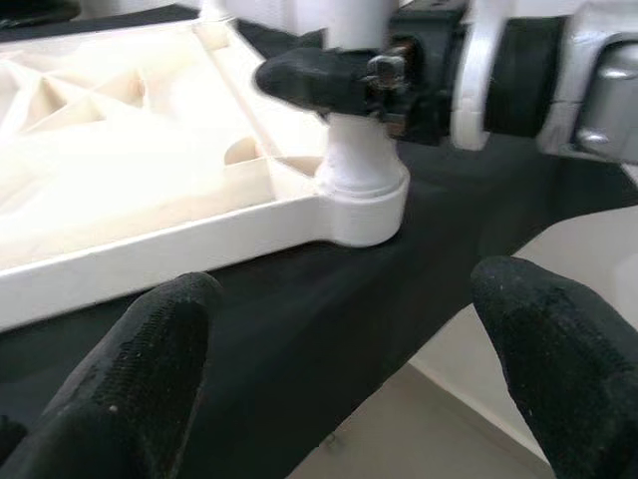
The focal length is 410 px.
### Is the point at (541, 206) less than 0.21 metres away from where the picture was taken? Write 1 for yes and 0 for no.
0

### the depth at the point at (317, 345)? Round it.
0.23 metres

